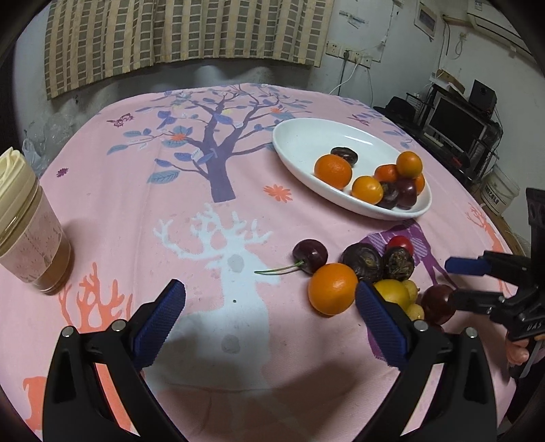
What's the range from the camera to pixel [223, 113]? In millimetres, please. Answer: 379 millimetres
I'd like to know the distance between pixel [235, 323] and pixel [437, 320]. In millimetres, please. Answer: 172 millimetres
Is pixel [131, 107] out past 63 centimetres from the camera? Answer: no
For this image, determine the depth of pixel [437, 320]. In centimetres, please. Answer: 12.4 centimetres
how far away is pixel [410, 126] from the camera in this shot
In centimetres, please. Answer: 93.3 centimetres
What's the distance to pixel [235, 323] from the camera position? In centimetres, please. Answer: 13.6 centimetres
